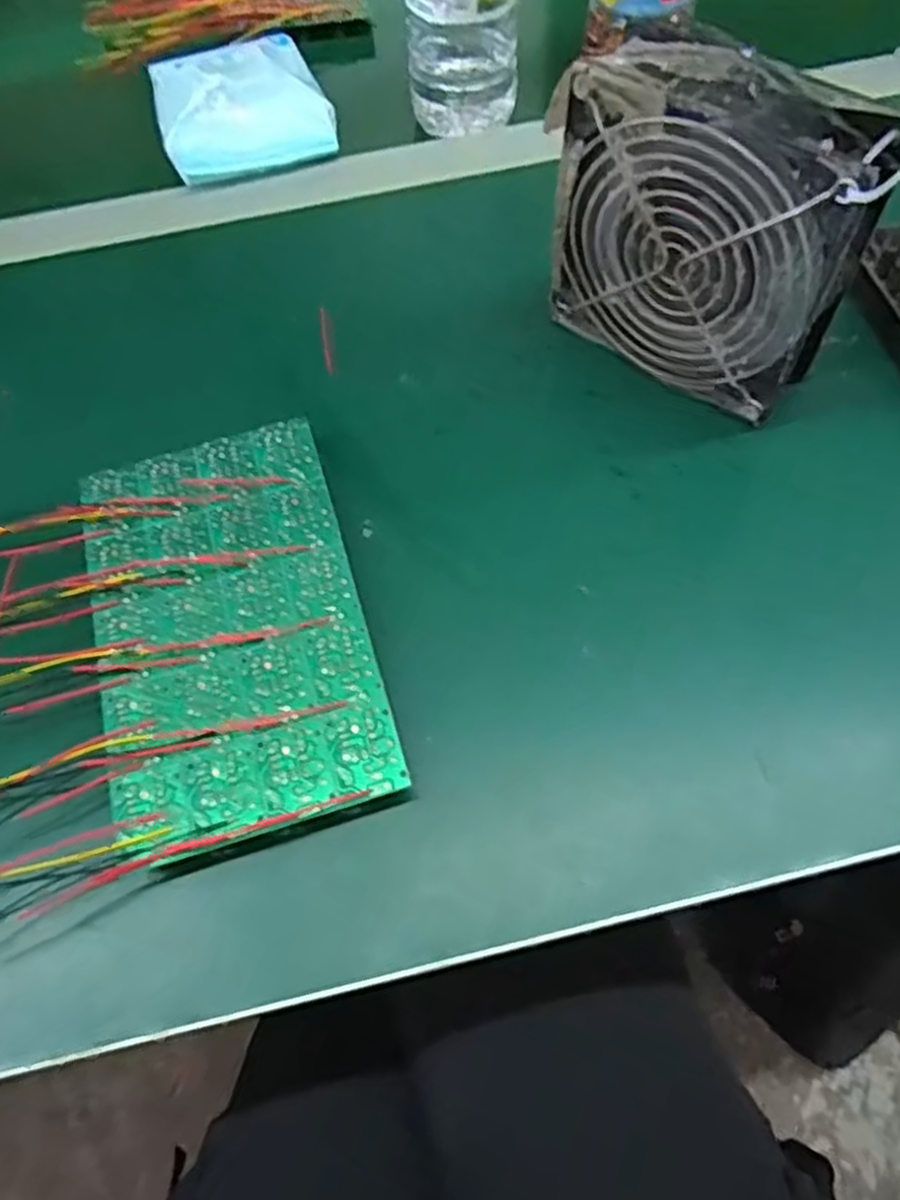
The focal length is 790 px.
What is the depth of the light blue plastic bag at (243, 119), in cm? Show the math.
Opposite edges: (162, 147), (333, 105)
Real size ≈ 10.4 cm
Apparent size = √((333 − 162)² + (147 − 105)²) = 176 px
Distance from the camera = focal length × real size / apparent size = 790 × 10.4 / 176 = 46.7 cm
